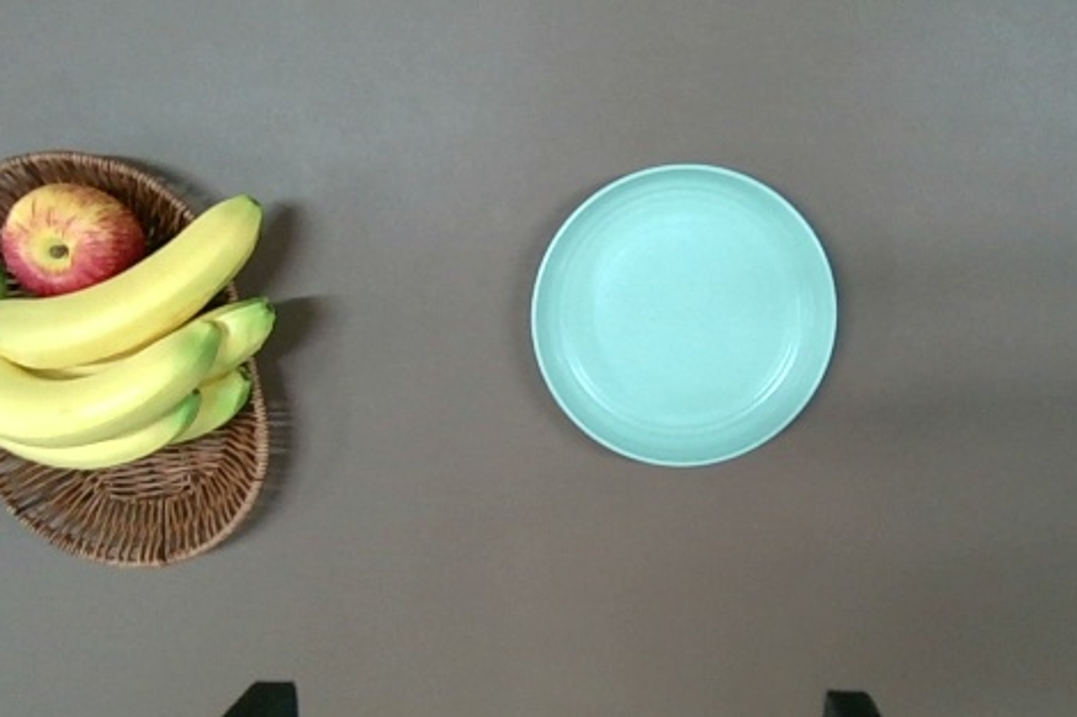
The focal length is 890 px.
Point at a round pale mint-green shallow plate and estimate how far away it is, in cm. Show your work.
Location: (686, 289)
Endpoints: (532, 316), (835, 316)
Size in the image = 835 - 532 = 303 px
True size ≈ 19.9 cm
Depth = focal length × true size / size in the image = 890 × 19.9 / 303 = 58.5 cm
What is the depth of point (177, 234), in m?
0.531
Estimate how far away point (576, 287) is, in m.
0.592
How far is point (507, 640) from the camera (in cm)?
66.6
